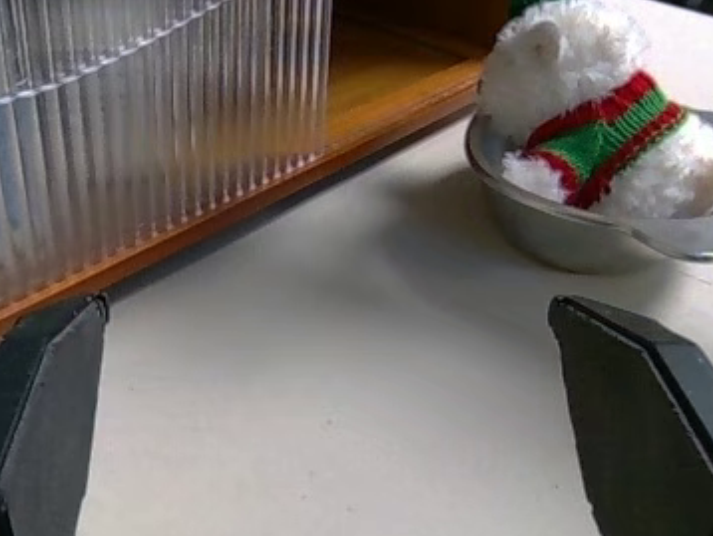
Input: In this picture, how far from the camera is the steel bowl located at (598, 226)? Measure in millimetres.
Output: Looks like 315 millimetres.
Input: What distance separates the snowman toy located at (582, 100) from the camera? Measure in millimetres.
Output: That's 342 millimetres.
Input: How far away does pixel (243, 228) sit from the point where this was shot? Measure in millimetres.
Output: I'd estimate 337 millimetres.
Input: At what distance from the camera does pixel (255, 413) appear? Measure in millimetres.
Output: Depth: 244 millimetres.
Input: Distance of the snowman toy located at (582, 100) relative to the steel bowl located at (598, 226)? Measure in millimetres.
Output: Looks like 61 millimetres.
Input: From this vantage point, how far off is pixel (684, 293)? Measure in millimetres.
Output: Around 322 millimetres.
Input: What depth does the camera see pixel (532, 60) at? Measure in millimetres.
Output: About 338 millimetres.
